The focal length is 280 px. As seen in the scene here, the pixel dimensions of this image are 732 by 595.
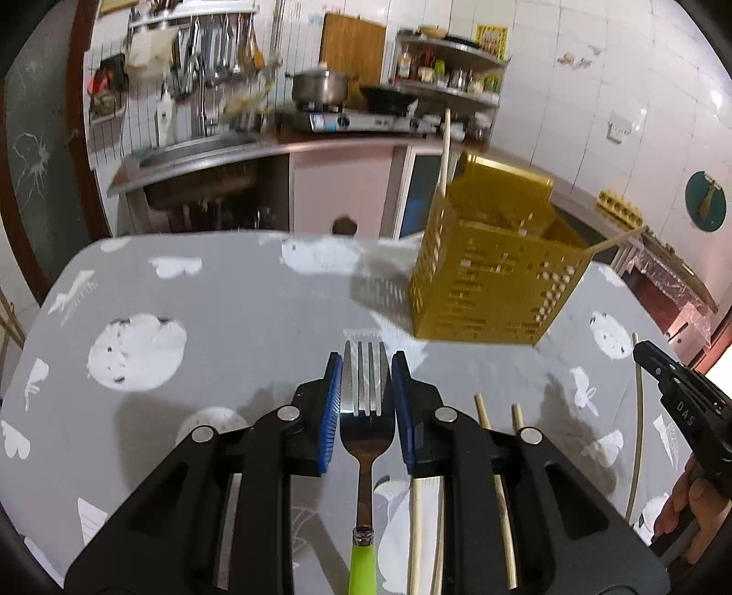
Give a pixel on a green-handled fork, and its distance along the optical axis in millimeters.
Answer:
(365, 403), 107 millimeters

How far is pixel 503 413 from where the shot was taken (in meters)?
0.209

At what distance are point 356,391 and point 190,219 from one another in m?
1.375

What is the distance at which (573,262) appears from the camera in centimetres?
20.3

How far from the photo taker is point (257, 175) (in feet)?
2.997

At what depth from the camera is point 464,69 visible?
1375 mm

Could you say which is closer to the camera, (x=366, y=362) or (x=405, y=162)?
(x=366, y=362)

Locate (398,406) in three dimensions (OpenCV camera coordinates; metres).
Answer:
(0.011, 0.039, 0.090)

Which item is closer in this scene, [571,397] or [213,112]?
[571,397]

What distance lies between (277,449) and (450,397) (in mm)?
190

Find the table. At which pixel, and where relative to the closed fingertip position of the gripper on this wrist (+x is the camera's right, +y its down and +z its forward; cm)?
(229, 311), offset (-13.3, -1.5, 12.4)

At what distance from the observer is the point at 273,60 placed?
3.080ft

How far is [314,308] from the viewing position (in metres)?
0.274

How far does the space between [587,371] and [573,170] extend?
5.425ft

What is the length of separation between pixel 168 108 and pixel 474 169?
49.78 inches

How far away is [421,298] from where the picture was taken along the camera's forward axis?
263 millimetres

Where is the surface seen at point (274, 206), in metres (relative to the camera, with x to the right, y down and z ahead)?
(-0.369, -0.347, 1.070)

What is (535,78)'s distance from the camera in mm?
1149

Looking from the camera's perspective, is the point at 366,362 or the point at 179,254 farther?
the point at 179,254
